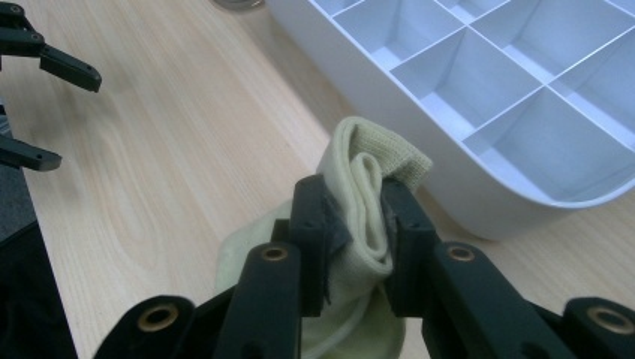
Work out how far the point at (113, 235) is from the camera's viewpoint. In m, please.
Approximately 0.237m.

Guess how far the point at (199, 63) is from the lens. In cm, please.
I'd estimate 29.6cm.

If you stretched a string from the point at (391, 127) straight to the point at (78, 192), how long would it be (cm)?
The distance is about 24.3cm.

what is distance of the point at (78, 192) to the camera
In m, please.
Looks like 0.254m.

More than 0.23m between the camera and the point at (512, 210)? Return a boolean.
false

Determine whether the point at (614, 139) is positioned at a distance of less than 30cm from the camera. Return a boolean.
true

